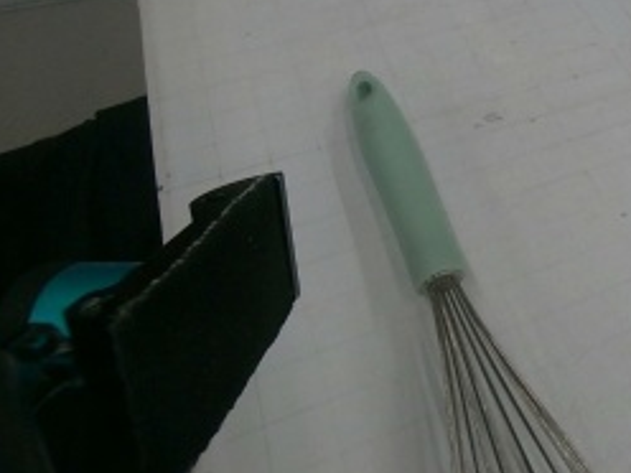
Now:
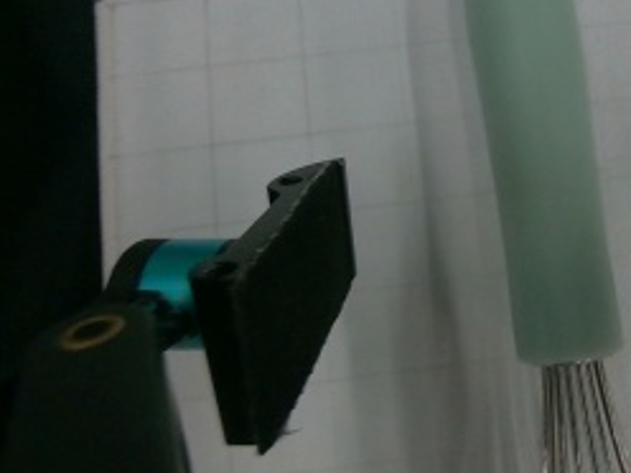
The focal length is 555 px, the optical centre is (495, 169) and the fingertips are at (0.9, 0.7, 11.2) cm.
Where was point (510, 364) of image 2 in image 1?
[417, 316]
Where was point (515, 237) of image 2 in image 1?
[401, 232]
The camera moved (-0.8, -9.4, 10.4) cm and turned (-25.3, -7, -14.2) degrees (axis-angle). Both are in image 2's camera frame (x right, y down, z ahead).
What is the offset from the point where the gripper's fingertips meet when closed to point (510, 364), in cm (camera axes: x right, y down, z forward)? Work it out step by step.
Same point in image 1: (417, 316)
Lens distortion: small
With the camera's turn undone = (417, 316) rotated by (25.3, 7, 14.2) degrees = (484, 54)
Parallax in y = 54 − 364 = -310 px
Pixels from centre = 54 − 169 = -115 px
Depth = (focal length × move down − pixels from centre × move ahead) / parallax = (555 × (-9.4) − (-115) × 10.4) / (-310) = (-5217 − (-1196)) / (-310) = -4021 / (-310) = 13.0 cm
Right of the camera = (x − centre x) × depth / focal length = (510 − 495) × 13.0 / 555 = 0.4 cm
Down from the camera = (y − centre y) × depth / focal length = (364 − 169) × 13.0 / 555 = 4.6 cm
From the fingertips = (right, down, depth) − fingertips = (0.4, 4.6, 13.0) − (0.9, 0.7, 11.2) = (-0.5, 3.9, 1.8) cm
Between the fingers? no
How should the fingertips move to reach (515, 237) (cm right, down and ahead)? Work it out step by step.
Same point in image 1: (401, 232)
Lens distortion: small
With the camera's turn undone = (401, 232) rotated by (25.3, 7, 14.2) degrees = (485, -35)
Parallax in y = -35 − 237 = -272 px
Pixels from centre = -35 − 169 = -204 px
Depth = (focal length × move down − pixels from centre × move ahead) / parallax = (555 × (-9.4) − (-204) × 10.4) / (-272) = (-5217 − (-2121.6)) / (-272) = -3095.4 / (-272) = 11.4 cm
Right of the camera = (x − centre x) × depth / focal length = (515 − 495) × 11.4 / 555 = 0.4 cm
Down from the camera = (y − centre y) × depth / focal length = (237 − 169) × 11.4 / 555 = 1.4 cm
From the fingertips = (right, down, depth) − fingertips = (0.4, 1.4, 11.4) − (0.9, 0.7, 11.2) = (-0.5, 0.7, 0.2) cm
Between the fingers? yes
